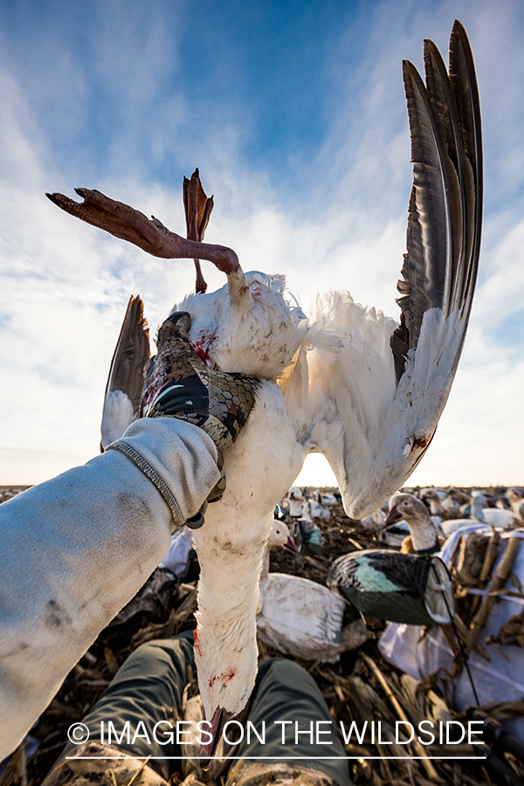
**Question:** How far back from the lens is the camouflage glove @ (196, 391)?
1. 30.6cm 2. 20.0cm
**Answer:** 1. 30.6cm

